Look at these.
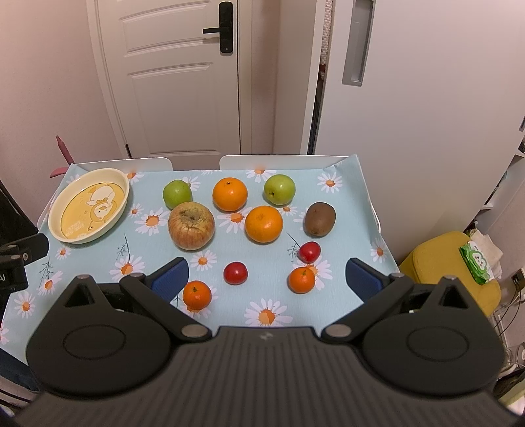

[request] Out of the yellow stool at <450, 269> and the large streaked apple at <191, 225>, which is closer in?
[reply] Pretty sure it's the large streaked apple.
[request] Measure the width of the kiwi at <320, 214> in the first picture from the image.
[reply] About 5.0 cm.
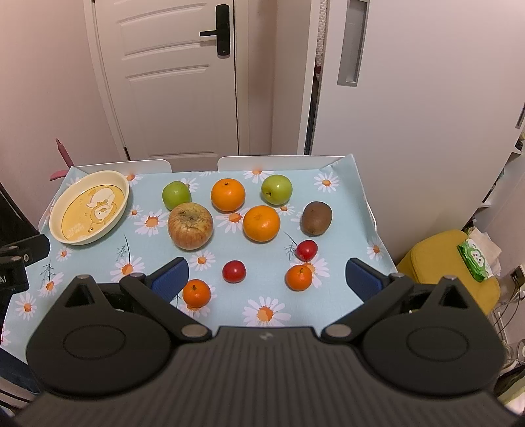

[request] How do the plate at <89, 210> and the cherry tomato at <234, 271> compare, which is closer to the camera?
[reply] The cherry tomato, by the look of it.
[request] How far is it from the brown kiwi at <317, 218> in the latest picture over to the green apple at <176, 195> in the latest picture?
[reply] It comes to 24.2 cm.
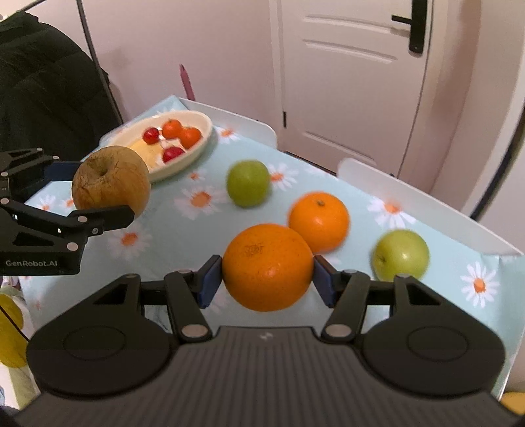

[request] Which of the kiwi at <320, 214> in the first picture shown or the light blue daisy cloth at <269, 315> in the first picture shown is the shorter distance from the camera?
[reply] Pretty sure it's the light blue daisy cloth.
